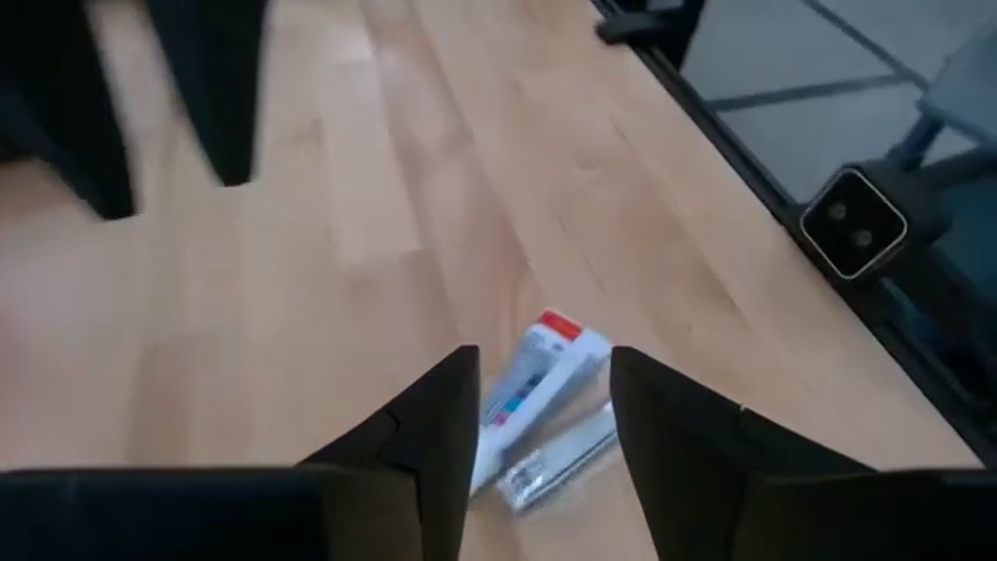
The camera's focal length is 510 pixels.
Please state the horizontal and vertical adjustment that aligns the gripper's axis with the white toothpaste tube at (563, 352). 1.6 cm to the right and 4.9 cm down
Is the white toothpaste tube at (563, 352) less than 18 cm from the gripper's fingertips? yes
